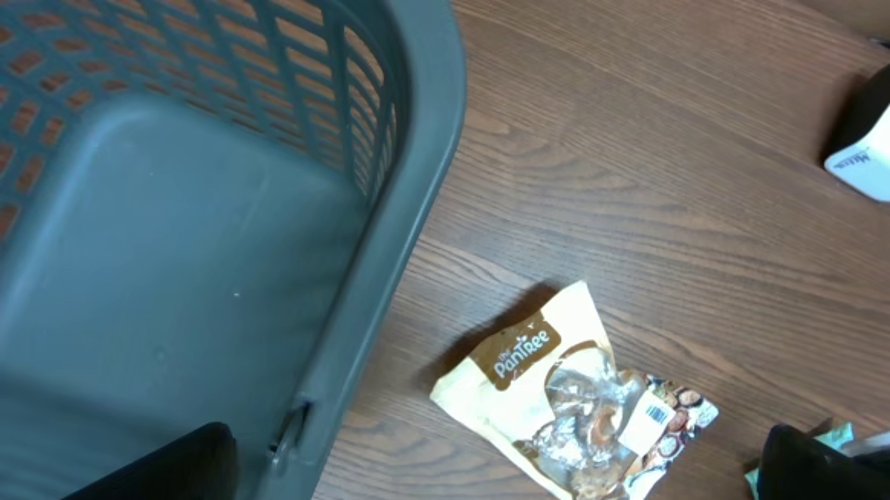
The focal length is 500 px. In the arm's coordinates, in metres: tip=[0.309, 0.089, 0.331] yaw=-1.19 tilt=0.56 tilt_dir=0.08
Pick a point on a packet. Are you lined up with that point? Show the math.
Packet: at (589, 422)
Where the gripper would land: (418, 345)
Offset right in the picture ≈ 0.142 m
Offset up in the picture ≈ -0.062 m
Picture right, in the arm's axes = (cos(yaw), sin(yaw)) = (cos(-1.19), sin(-1.19)) = (0.372, -0.928)
Picture up, in the arm's axes = (-sin(yaw), cos(yaw)) = (0.928, 0.372)
Move = offset right × picture right + offset up × picture up = 0.142 × (0.372, -0.928) + (-0.062) × (0.928, 0.372) = (-0.005, -0.155) m
Target = tip + move = (0.309, 0.089) + (-0.005, -0.155) = (0.304, -0.066) m
Distance to move = √((-0.005)² + (-0.155)²) = 0.155 m
Lined up (within 0.02 m)? 0.155 ≥ 0.02, so no
